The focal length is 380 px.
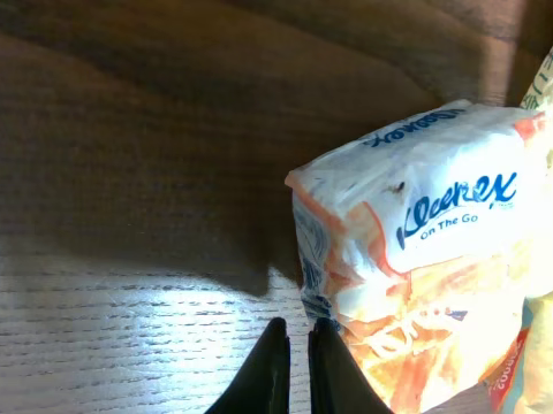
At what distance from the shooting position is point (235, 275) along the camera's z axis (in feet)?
0.328

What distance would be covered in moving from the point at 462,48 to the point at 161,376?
12.0 cm

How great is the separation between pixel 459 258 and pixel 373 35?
2.07 inches

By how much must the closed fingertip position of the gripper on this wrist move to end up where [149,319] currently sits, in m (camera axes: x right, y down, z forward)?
(-0.037, -0.005, 0.003)

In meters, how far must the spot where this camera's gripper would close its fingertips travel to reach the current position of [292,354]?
0.027

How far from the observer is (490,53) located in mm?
94

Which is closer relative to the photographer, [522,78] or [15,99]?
[15,99]

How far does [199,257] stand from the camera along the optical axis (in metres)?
0.095

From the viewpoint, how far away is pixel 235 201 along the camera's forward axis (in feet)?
0.299

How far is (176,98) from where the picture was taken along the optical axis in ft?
0.255

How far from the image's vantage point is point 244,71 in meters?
0.079

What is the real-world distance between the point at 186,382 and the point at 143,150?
0.071 meters

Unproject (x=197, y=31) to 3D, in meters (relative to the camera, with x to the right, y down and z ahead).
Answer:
(-0.015, -0.034, 0.074)

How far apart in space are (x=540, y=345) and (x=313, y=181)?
86mm

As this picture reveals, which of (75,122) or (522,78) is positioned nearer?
(75,122)

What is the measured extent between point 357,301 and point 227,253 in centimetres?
3.7

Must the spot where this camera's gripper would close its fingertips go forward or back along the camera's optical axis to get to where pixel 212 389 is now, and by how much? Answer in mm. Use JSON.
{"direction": "forward", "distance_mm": 20}

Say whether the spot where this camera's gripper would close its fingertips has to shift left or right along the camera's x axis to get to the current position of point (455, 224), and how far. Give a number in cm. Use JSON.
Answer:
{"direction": "right", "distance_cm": 3.1}

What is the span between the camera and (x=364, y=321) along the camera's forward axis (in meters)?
0.076

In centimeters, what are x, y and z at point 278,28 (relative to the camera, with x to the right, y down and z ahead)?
(0.0, -3.7, 7.7)

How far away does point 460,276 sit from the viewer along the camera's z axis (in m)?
0.076

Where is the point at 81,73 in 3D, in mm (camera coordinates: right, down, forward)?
(-36, -25, 71)

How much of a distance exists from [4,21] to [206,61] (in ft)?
0.111

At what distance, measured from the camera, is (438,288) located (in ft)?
0.250

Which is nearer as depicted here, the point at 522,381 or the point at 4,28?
the point at 4,28
